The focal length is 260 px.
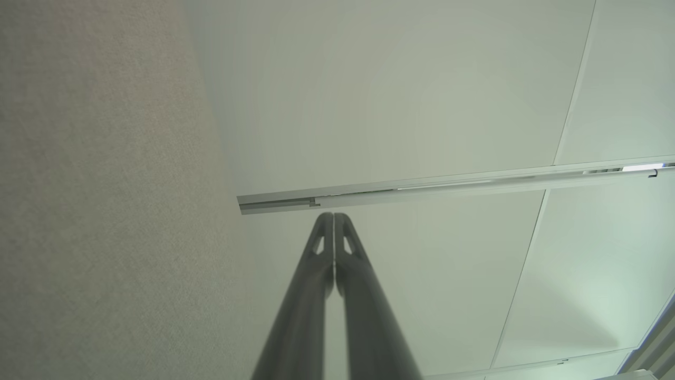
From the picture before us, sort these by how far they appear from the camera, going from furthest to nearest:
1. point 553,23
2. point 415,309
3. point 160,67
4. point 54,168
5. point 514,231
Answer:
point 415,309 → point 514,231 → point 553,23 → point 160,67 → point 54,168

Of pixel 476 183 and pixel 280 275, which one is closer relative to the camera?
pixel 476 183

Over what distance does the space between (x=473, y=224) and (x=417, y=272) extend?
0.857 ft

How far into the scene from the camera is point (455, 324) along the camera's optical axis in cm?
108.6

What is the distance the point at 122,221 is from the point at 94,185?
0.03 metres

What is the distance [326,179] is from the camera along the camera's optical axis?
0.78 metres

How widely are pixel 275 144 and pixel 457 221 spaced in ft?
2.12

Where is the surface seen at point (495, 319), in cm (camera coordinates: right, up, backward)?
(68.1, -50.6, -109.0)

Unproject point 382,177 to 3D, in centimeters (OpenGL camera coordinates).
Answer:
(13.5, 7.7, -79.1)

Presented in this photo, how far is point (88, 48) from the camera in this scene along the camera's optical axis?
0.17 meters

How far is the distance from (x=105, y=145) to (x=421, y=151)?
28.56 inches

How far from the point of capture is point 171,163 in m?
0.26

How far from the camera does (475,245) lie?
0.92 meters

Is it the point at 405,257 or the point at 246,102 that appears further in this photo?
the point at 405,257

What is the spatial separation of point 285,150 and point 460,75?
51.7cm

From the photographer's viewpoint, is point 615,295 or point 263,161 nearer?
point 263,161

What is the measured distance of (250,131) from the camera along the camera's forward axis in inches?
27.70

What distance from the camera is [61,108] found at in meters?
0.15

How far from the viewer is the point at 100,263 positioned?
169 millimetres

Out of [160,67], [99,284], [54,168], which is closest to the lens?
[54,168]

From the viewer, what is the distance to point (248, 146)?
720mm

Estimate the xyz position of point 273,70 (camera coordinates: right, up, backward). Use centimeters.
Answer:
(-16.2, 33.1, -64.4)

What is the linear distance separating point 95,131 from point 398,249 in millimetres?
856
